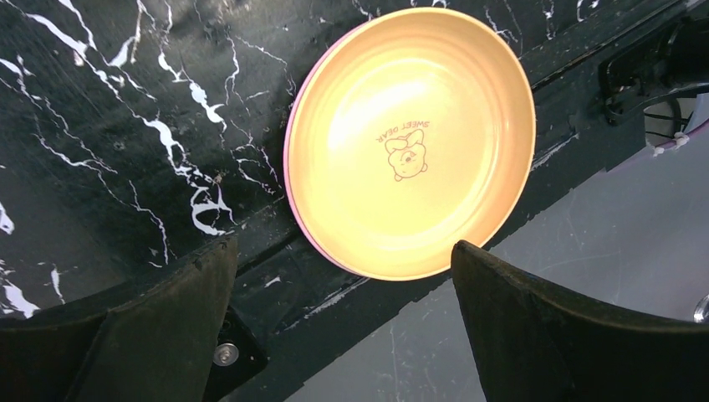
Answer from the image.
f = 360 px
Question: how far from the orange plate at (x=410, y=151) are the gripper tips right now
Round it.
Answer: about 16 centimetres

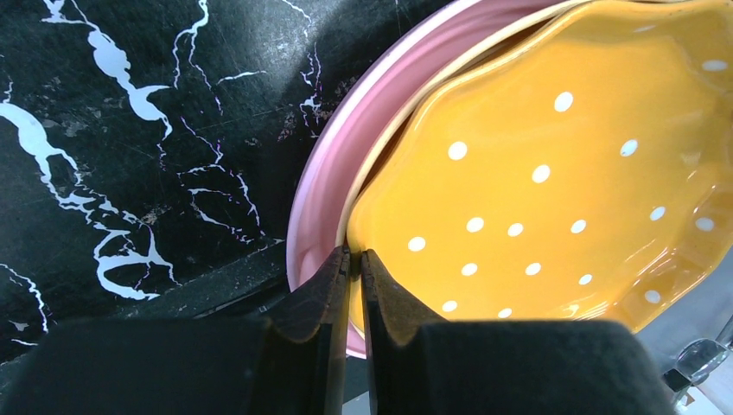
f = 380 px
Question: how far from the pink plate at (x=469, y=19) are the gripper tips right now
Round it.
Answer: about 9 centimetres

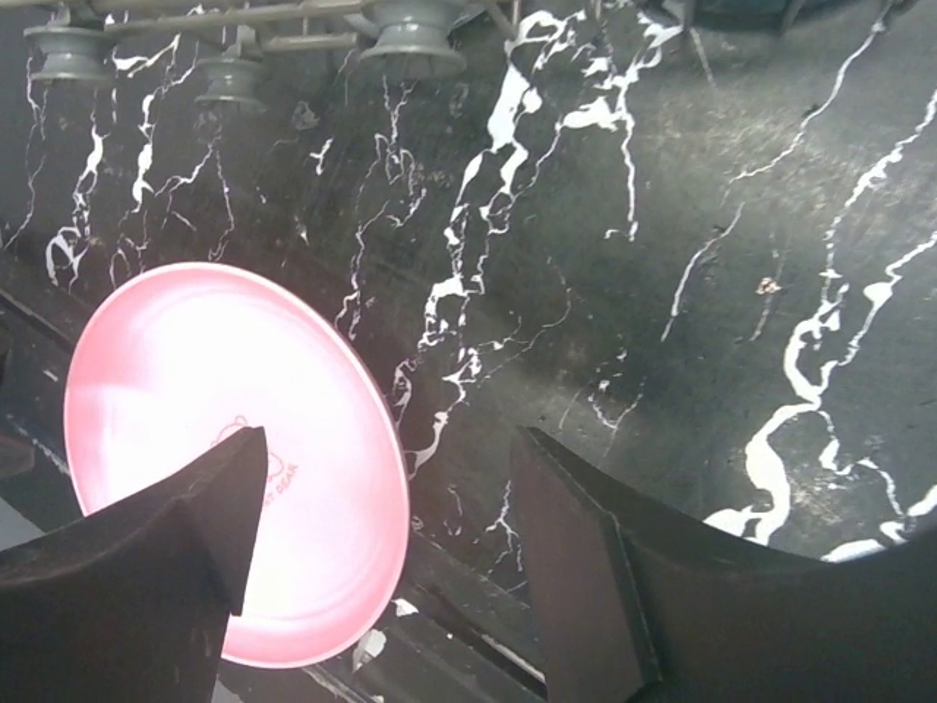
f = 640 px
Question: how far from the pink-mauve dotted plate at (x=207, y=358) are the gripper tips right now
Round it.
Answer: about 19 centimetres

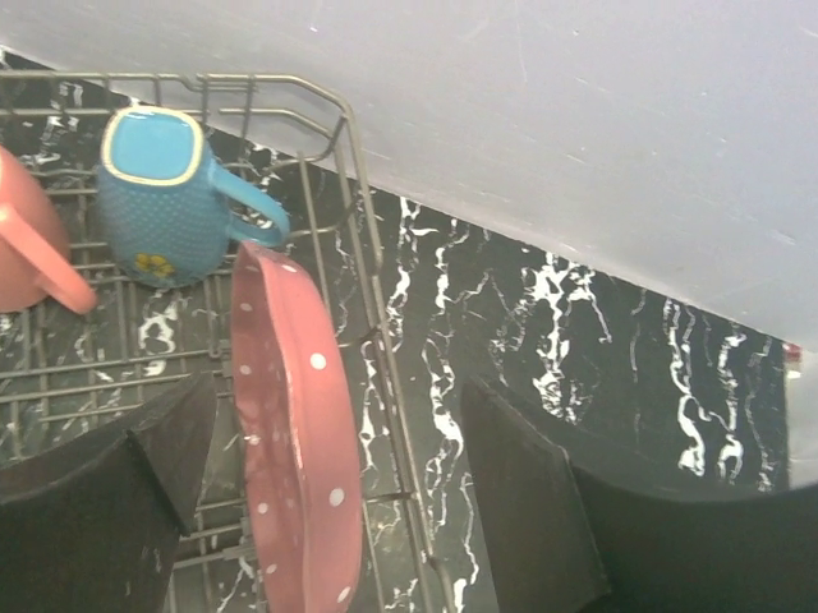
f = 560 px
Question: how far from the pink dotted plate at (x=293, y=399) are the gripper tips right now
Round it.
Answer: about 5 centimetres

